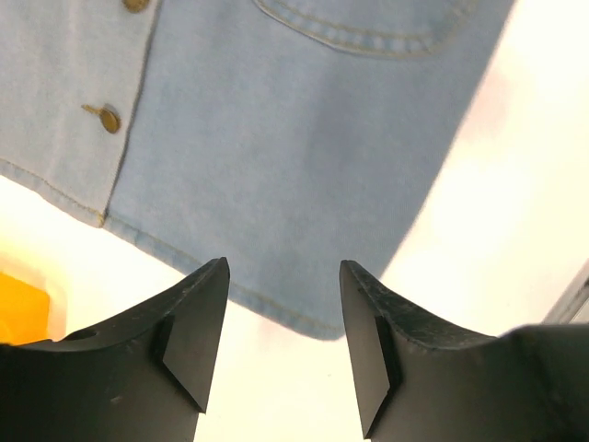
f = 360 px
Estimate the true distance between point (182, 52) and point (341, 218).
5.6 in
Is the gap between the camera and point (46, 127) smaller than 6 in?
no
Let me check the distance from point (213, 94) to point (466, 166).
6.2 in
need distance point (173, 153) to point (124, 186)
1.9 in
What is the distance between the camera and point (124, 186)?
10.0 in
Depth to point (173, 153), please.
9.4 in
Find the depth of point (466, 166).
8.1 in
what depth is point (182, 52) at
8.5 in
